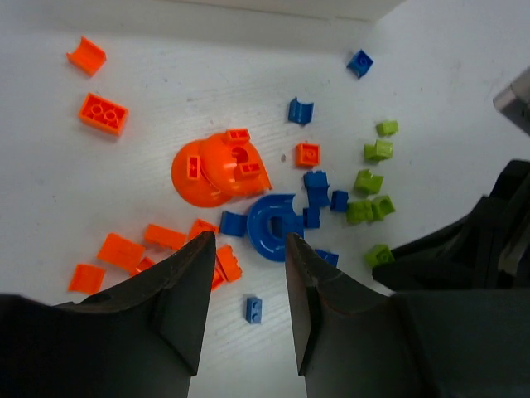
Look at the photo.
**Question:** In a mirror-image copy of this photo, is the tiny blue brick @ (252,315) to the right or left of the lime green brick @ (368,182)?
**Answer:** right

**Question:** If the lime green brick @ (368,182) drifted to the right in the image, would it gain clearance from the tiny blue brick @ (252,315)?
**Answer:** yes

